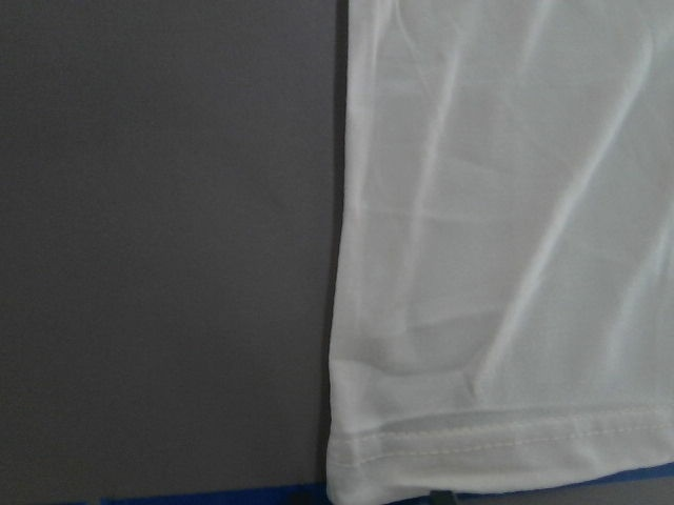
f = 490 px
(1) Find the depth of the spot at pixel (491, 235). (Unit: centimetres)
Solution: 16.9 cm.
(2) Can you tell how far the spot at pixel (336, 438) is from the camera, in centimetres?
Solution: 15.5 cm.
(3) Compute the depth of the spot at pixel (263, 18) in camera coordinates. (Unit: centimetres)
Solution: 15.5 cm.
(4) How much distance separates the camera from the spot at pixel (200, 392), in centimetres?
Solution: 14.7 cm.
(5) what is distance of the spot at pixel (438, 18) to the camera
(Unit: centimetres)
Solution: 16.7 cm.
